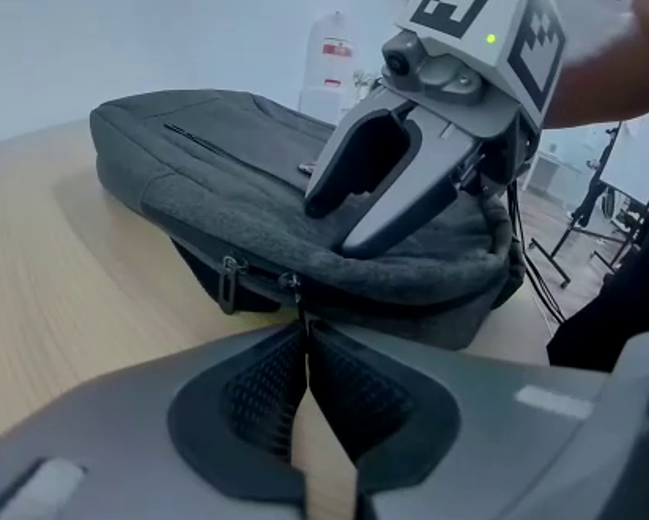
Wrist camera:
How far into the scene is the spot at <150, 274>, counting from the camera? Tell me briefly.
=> The depth of the spot at <150, 274> is 13.7 centimeters.
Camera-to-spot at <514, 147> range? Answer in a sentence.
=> The camera is separated from the spot at <514, 147> by 10.7 centimeters.
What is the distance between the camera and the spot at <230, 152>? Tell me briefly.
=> The camera depth at the spot at <230, 152> is 20.5 centimeters.
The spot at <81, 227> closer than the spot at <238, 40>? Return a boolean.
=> True
